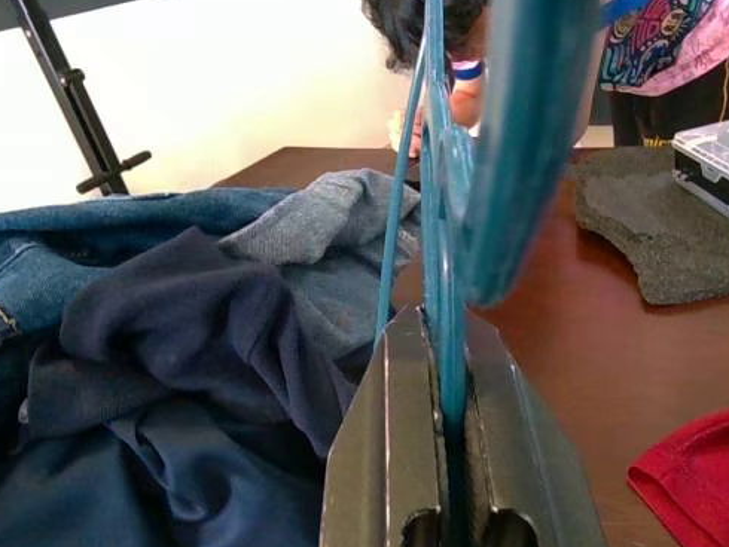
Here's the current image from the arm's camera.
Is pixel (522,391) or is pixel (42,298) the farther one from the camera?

Probably pixel (42,298).

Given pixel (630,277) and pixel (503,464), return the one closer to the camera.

Pretty sure it's pixel (503,464).

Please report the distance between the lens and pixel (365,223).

Pixel (365,223) sits about 34 cm away.

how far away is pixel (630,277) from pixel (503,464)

Around 45 cm, point to point.

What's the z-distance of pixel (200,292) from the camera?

Approximately 23 cm.

